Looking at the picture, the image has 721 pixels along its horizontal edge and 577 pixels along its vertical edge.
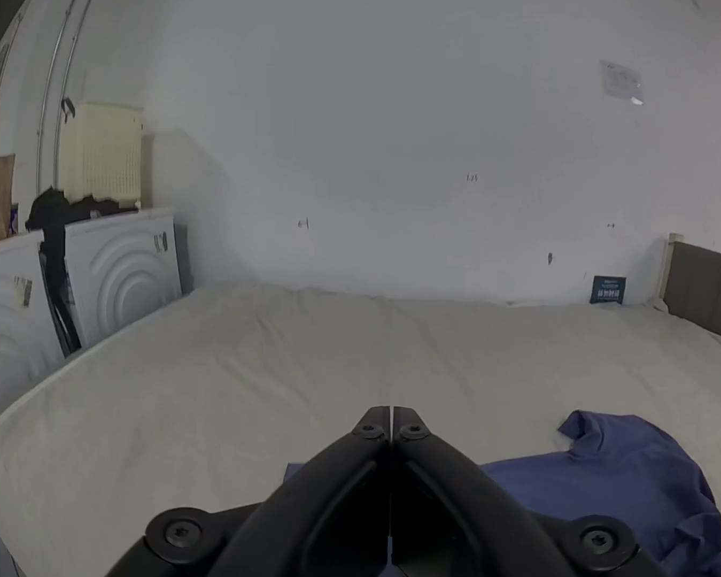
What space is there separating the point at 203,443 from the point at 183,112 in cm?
144.2

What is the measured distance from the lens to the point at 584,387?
510mm

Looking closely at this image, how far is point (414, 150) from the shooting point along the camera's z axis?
1020mm

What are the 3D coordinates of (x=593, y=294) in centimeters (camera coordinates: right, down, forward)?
(96.3, 3.5, 101.9)

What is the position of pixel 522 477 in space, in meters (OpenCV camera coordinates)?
(0.223, 0.277, 0.342)

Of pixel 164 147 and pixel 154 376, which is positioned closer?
pixel 154 376

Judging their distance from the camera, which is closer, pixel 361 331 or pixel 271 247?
pixel 361 331

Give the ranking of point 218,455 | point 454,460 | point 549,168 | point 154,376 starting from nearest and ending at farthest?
point 454,460 → point 218,455 → point 154,376 → point 549,168

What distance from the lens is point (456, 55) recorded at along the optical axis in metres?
0.876

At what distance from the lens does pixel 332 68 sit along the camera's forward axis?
38.67 inches

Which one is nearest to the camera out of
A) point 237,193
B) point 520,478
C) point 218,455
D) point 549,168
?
point 520,478

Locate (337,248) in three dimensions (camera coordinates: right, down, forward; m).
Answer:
(-0.091, -0.156, 1.183)

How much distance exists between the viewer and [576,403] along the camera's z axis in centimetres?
47.2

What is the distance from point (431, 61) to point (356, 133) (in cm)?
40.6

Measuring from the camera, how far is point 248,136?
1.126m

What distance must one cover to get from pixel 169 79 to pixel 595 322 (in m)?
2.159

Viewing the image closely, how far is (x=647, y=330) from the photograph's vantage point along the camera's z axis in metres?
0.698

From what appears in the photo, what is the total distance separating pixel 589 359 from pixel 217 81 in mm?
1733

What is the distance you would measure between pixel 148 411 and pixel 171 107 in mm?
1420

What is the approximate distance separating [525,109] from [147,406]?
1.412 meters

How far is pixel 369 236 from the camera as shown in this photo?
45.05 inches

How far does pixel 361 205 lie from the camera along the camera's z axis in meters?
1.117

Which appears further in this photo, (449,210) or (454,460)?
(449,210)
